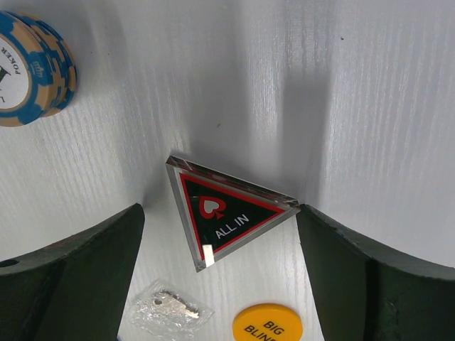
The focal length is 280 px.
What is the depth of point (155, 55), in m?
0.117
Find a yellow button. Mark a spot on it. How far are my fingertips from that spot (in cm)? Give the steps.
Where the fingertips would meet: pixel (220, 210), depth ≈ 14.9 cm
Yellow button: pixel (264, 322), depth ≈ 18.9 cm
Ahead = object depth − fingertip depth = 18.9 − 14.9 = 4.0 cm
Right of the fingertips ≈ 2.9 cm
Down from the fingertips ≈ 8.2 cm
Distance = √(ahead² + right² + down²) = √(4.0² + 2.9² + 8.2²) = 9.6 cm
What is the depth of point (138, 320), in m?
0.195
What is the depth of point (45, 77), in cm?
9.4
